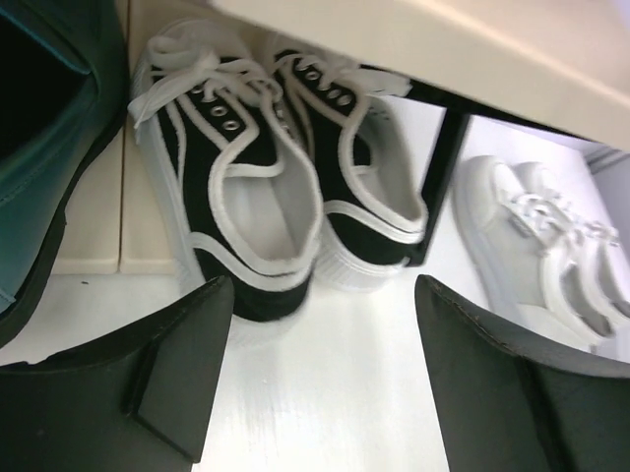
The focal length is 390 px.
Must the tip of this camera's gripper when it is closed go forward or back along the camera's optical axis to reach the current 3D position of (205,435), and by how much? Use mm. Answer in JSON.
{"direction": "back", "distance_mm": 30}

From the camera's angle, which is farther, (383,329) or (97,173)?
(383,329)

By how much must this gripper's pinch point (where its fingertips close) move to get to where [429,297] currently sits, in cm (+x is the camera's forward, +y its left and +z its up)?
(-1.8, -3.6, -0.2)

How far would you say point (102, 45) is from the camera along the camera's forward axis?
0.22 metres

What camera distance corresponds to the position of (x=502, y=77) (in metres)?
0.12

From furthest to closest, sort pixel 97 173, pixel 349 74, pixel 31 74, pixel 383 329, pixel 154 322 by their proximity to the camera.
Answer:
pixel 383 329 > pixel 349 74 > pixel 97 173 > pixel 31 74 > pixel 154 322

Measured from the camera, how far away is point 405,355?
33.9cm

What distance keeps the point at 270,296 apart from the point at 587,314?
341mm

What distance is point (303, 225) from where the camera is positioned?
0.700 feet

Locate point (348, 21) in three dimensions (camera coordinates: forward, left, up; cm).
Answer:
(9.4, -0.7, 5.3)

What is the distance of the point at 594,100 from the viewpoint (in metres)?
0.14

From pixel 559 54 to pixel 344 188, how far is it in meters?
0.14

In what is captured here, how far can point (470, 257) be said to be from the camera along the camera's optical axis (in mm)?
434

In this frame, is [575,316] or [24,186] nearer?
[24,186]

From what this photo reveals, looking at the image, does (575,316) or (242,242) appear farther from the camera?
(575,316)

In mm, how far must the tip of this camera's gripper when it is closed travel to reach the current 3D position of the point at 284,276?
44

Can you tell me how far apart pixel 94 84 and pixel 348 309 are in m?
0.24

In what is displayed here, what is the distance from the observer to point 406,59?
0.351 feet

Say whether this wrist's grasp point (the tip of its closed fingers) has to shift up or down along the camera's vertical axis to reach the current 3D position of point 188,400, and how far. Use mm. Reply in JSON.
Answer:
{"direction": "down", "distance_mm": 26}

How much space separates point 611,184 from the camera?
709 mm

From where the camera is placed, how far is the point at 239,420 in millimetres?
253

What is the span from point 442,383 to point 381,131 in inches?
8.72

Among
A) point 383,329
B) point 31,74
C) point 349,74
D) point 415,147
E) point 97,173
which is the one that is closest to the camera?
point 31,74

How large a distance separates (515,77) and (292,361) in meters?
0.23

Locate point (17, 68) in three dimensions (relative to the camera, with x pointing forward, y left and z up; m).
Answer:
(0.157, 0.125, 0.070)

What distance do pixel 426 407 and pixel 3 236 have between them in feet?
1.04

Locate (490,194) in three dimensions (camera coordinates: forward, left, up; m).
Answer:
(0.423, -0.189, 0.047)
